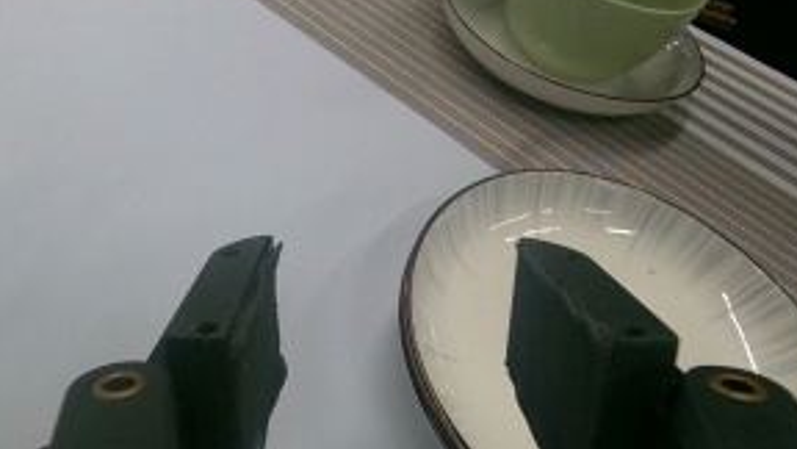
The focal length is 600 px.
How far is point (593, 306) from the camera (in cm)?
8.4
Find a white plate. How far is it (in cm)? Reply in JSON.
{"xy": [743, 328], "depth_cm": 26.3}
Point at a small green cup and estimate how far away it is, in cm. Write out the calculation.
Position in the image: (596, 12)
Edges: (507, 22), (690, 22)
Span in the image = 690 − 507 = 183 px
Actual span ≈ 10.3 cm
Distance = focal length × actual span / span in the image = 600 × 10.3 / 183 = 33.8 cm
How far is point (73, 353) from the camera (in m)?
0.217
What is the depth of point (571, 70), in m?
0.369
